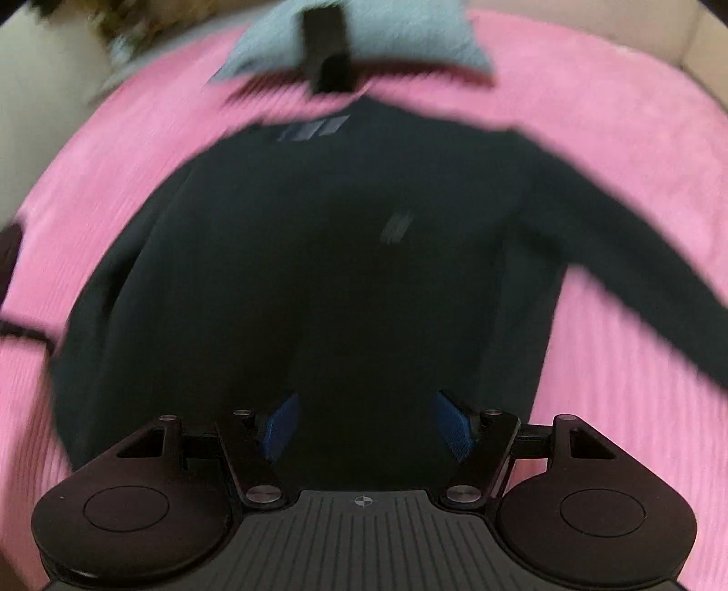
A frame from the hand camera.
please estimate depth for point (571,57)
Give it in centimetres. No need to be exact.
I'd estimate 49 cm.

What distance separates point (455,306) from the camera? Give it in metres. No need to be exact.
It's roughly 0.27 m from the lens.

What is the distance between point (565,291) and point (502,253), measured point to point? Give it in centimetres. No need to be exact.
That's roughly 7 cm.

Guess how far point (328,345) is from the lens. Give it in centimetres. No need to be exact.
The depth is 26 cm.

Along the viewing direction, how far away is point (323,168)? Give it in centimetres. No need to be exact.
Maybe 36 cm.

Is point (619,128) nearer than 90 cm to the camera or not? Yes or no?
yes

